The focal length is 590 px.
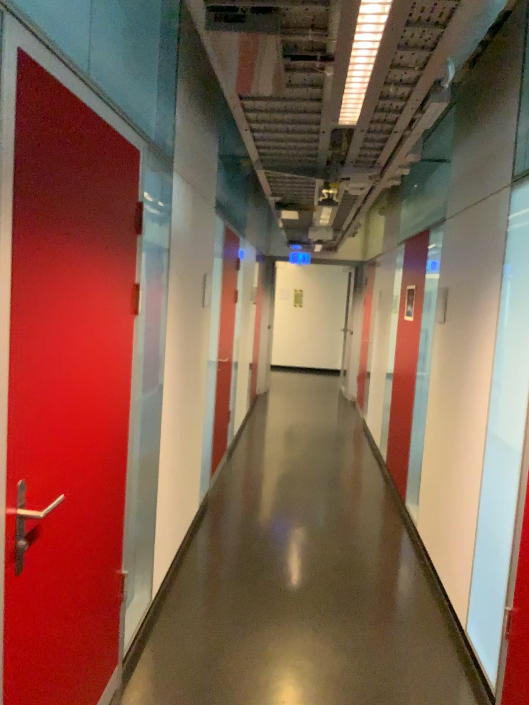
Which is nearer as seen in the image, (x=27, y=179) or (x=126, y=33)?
(x=27, y=179)

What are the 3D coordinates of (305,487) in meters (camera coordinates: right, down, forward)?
(0.35, 1.17, 4.87)

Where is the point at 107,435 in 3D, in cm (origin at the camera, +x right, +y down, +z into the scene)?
(-54, 31, 206)

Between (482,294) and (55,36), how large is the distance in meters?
2.13

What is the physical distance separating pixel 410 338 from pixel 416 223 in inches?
35.5

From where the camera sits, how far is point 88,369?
5.94 feet

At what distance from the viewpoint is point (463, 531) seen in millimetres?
2848

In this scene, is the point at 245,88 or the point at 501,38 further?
the point at 501,38

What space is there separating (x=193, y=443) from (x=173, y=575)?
0.82 metres

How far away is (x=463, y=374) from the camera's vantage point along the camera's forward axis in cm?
305

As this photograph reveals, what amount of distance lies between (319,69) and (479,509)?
1.95 m

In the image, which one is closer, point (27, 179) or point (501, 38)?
point (27, 179)

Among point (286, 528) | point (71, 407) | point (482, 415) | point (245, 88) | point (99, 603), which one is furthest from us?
point (286, 528)

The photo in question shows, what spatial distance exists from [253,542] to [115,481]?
1808mm

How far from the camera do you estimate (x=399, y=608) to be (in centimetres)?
309

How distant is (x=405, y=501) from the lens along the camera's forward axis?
450 centimetres

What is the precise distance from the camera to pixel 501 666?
7.23ft

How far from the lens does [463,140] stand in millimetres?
3311

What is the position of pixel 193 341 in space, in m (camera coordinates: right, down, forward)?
(-0.42, -0.02, 3.54)

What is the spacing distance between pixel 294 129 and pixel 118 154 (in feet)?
3.00

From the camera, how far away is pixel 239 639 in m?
2.75

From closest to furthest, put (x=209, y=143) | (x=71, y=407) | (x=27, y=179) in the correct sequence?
(x=27, y=179) → (x=71, y=407) → (x=209, y=143)

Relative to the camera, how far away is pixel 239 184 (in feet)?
13.9
